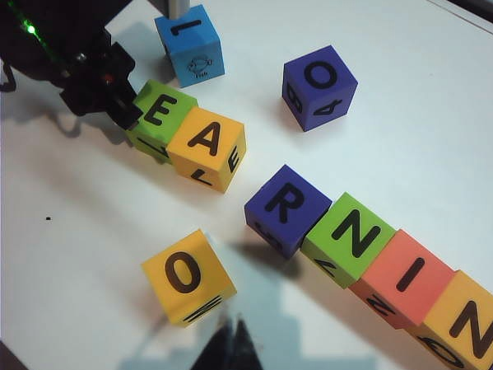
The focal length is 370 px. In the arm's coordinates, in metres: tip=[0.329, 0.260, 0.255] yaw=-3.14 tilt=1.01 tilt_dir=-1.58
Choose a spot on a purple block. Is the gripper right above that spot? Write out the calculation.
Purple block: pixel (319, 85)
Where the gripper would land: (252, 356)
Error right in the picture ≈ 0.054 m
Error up in the picture ≈ 0.223 m
Picture right, in the arm's axes = (cos(yaw), sin(yaw)) = (cos(-3.14), sin(-3.14)) = (-1.000, -0.002)
Picture up, in the arm's axes = (-sin(yaw), cos(yaw)) = (0.002, -1.000)
Move = error right · picture right + error up · picture up = 0.054 · (-1.000, -0.002) + 0.223 · (0.002, -1.000) = (-0.054, -0.223) m
Target = tip + move = (0.329, 0.260) + (-0.054, -0.223) = (0.275, 0.037) m
Distance to move = √((-0.054)² + (-0.223)²) = 0.229 m
Lined up (within 0.02 m)? 0.229 ≥ 0.02, so no
